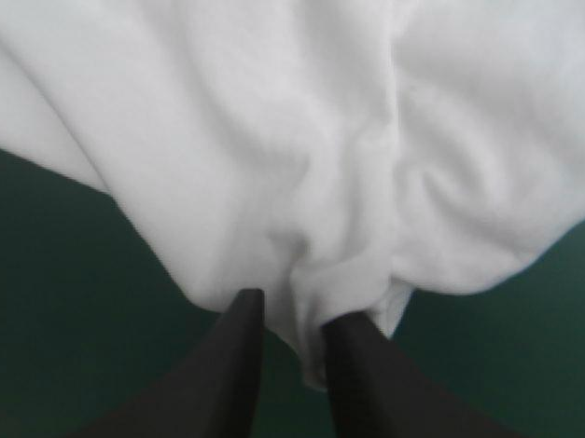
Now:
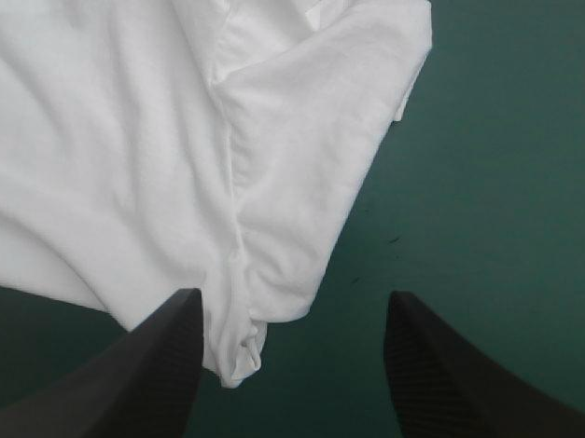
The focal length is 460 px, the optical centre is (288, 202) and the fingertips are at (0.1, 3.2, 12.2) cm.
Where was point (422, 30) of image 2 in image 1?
out of view
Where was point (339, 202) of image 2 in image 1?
out of view
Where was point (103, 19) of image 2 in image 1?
out of view
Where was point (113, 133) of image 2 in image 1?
out of view
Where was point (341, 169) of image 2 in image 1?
out of view
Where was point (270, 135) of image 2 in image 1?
out of view
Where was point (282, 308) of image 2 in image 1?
[459, 268]
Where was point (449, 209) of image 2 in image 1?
out of view
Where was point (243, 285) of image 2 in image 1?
[390, 202]
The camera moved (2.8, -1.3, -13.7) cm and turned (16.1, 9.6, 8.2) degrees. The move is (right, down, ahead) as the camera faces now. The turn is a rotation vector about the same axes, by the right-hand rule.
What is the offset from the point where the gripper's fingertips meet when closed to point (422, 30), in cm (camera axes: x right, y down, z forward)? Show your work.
Same point in image 1: out of view, so can't triangulate
Depth ~ 24.1 cm
Right of the camera ~ 6.9 cm
Down from the camera ~ -8.9 cm
Offset = (right, down, depth) - fingertips = (6.9, -8.9, 24.1) - (0.1, 3.2, 12.2) = (6.8, -12.1, 11.9) cm
Between the fingers? no
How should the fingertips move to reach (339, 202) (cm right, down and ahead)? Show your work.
Same point in image 1: out of view, so can't triangulate
Depth ~ 23.8 cm
Right of the camera = (x - centre x) * depth / focal length = (339 - 288) * 23.8 / 460 = 2.6 cm
Down from the camera = (y - centre y) * depth / focal length = (202 - 202) * 23.8 / 460 = 0.0 cm
Offset = (right, down, depth) - fingertips = (2.6, 0.0, 23.8) - (0.1, 3.2, 12.2) = (2.5, -3.2, 11.6) cm
Between the fingers? no
